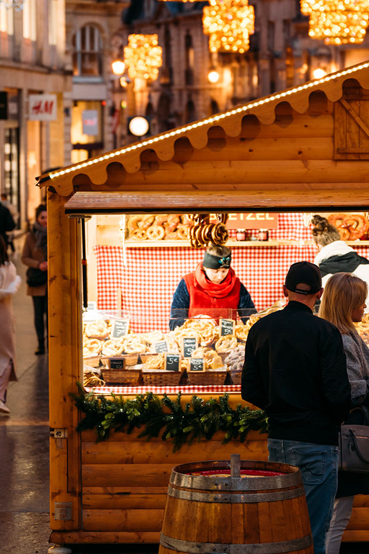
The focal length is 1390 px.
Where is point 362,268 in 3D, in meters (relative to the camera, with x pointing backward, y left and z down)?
(-10.22, -1.31, -0.07)

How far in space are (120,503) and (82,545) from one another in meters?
0.37

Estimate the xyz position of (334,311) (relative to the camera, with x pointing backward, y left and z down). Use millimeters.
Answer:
(-7512, -812, 187)

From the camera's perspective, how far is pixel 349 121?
904cm

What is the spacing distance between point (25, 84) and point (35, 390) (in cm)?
2530

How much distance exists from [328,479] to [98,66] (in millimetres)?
49603

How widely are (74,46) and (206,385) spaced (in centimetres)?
4762

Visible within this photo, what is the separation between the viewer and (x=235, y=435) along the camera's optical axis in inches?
346

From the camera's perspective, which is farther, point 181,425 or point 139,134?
point 139,134

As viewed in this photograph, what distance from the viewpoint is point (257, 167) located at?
9057mm

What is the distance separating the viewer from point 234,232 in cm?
1082

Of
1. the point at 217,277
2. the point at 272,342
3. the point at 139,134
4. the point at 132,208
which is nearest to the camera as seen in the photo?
the point at 272,342

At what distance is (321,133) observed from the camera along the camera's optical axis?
9.06 metres

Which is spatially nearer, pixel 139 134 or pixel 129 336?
pixel 129 336

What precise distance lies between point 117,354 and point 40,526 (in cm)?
124

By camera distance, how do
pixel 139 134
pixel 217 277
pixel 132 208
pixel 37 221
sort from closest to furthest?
pixel 132 208, pixel 217 277, pixel 37 221, pixel 139 134

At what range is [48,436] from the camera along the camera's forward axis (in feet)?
40.9

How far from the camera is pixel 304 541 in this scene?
239 inches

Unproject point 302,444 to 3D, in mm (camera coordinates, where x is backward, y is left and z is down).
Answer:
(-6916, -585, 829)

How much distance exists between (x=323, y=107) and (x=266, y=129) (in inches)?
15.9

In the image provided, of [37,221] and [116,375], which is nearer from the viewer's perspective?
[116,375]

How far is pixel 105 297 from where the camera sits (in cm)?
1024

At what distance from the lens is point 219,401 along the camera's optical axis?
8.86 meters
